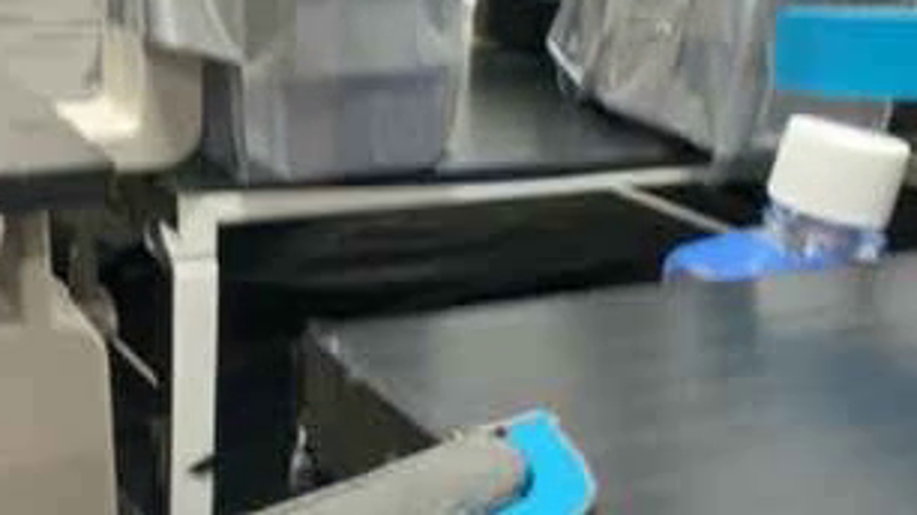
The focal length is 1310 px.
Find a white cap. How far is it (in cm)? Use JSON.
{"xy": [834, 175], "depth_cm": 42.6}
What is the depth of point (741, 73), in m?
0.504
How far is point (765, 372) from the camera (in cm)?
31.9
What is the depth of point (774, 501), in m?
0.256
